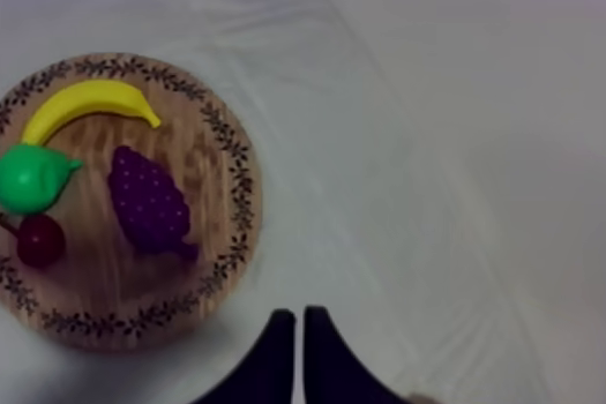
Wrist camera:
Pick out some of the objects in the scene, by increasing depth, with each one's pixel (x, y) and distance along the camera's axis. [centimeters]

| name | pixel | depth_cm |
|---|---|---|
| red toy cherry | [40, 240] | 31.9 |
| purple toy grapes | [152, 214] | 36.4 |
| yellow plastic object | [72, 102] | 37.1 |

